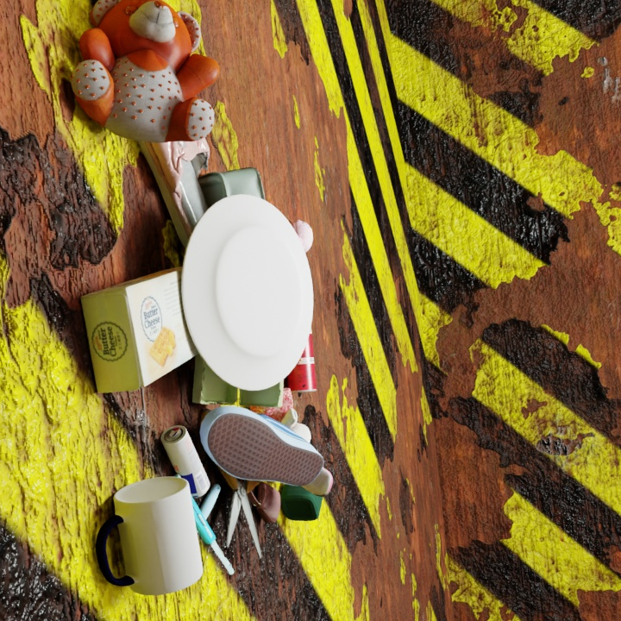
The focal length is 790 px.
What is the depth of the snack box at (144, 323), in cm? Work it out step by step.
Edges: (128, 281), (148, 385)
Real size across the view ≈ 11.9 cm
Size in the image = √((148 - 128)² + (385 - 281)²) = 106 px
Distance from the camera = focal length · real size / size in the image = 790 · 11.9 / 106 = 88.7 cm
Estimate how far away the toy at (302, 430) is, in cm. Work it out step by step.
Edges: (284, 391), (332, 488)
Real size across the view ≈ 16.5 cm
Size in the image = √((332 - 284)² + (488 - 391)²) = 108 px
Distance from the camera = focal length · real size / size in the image = 790 · 16.5 / 108 = 120.7 cm
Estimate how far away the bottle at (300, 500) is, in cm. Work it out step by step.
Edges: (280, 499), (322, 499)
Real size across the view ≈ 7.1 cm
Size in the image = 322 - 280 = 42 px
Distance from the camera = focal length · real size / size in the image = 790 · 7.1 / 42 = 133.5 cm
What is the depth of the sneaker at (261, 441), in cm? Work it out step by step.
Edges: (201, 422), (315, 479)
Real size across the view ≈ 17.3 cm
Size in the image = √((315 - 201)² + (479 - 422)²) = 127 px
Distance from the camera = focal length · real size / size in the image = 790 · 17.3 / 127 = 107.6 cm
